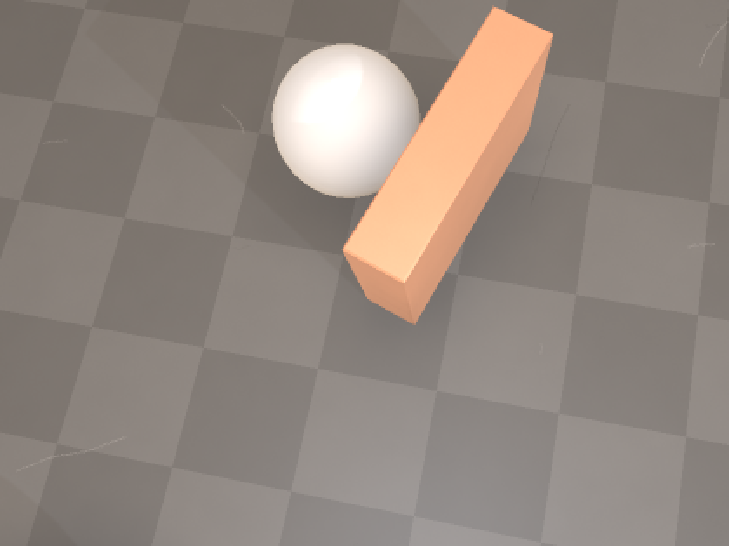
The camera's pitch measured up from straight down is 17°.
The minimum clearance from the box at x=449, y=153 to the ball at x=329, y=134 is 1.0 centimeters.
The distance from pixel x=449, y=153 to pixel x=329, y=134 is 5.5 centimeters.
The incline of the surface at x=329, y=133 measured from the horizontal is 36°.
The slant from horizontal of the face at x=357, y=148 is 49°.
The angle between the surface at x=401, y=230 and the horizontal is 0°.
